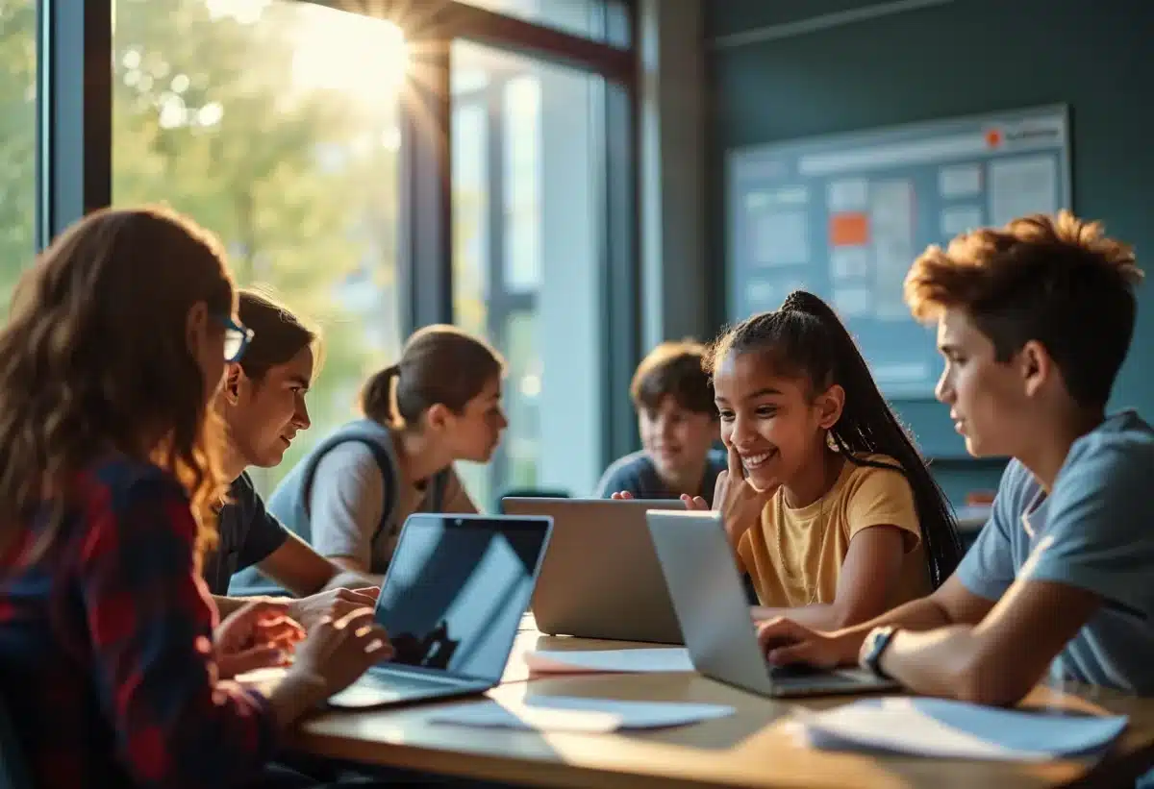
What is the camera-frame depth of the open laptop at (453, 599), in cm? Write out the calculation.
Edges: (329, 705), (551, 519)
Actual span across the line of sight ≈ 34.9 cm
Apparent span = √((551 − 329)² + (705 − 519)²) = 290 px
Focal length ≈ 1350 px
Distance from the camera = focal length × actual span / apparent span = 1350 × 34.9 / 290 = 162.5 cm
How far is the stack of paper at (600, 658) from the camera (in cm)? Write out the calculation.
Edges: (524, 661), (691, 659)
Actual span across the line of sight ≈ 21.1 cm
Apparent span = √((691 − 524)² + (661 − 659)²) = 167 px
Distance from the camera = focal length × actual span / apparent span = 1350 × 21.1 / 167 = 170.6 cm
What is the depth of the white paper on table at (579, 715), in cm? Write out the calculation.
Edges: (432, 713), (733, 713)
Actual span across the line of sight ≈ 30.8 cm
Apparent span = 733 − 432 = 301 px
Distance from the camera = focal length × actual span / apparent span = 1350 × 30.8 / 301 = 138.1 cm
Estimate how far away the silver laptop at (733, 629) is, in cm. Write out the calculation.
Edges: (649, 511), (840, 694)
Actual span across the line of sight ≈ 29.7 cm
Apparent span = √((840 − 649)² + (694 − 511)²) = 265 px
Distance from the camera = focal length × actual span / apparent span = 1350 × 29.7 / 265 = 151.3 cm
